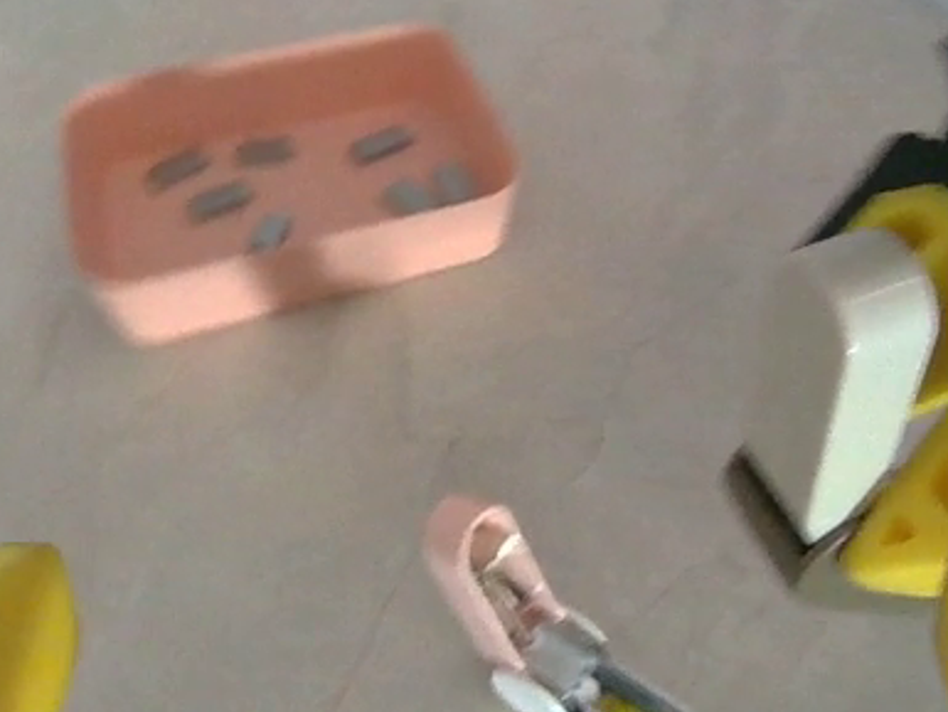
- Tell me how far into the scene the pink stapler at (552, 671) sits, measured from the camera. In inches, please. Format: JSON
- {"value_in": 11.1}
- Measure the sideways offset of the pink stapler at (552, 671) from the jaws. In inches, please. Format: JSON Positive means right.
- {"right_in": 0.6}
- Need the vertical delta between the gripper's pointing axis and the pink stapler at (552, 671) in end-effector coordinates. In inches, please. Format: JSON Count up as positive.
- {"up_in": -6.6}
